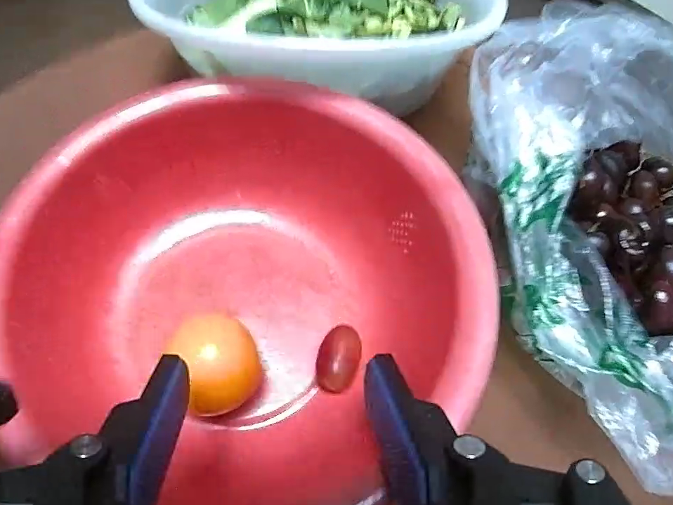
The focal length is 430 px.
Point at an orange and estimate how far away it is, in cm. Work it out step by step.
Position in the image: (216, 350)
Edges: (196, 315), (235, 408)
Apparent size = √((235 − 196)² + (408 − 315)²) = 101 px
Actual size ≈ 3.7 cm
Distance = focal length × actual size / apparent size = 430 × 3.7 / 101 = 15.8 cm
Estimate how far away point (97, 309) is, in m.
0.184
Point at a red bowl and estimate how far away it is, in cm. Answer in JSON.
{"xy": [286, 207], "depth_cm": 20.9}
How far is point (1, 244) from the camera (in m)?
0.152
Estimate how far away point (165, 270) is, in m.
0.201
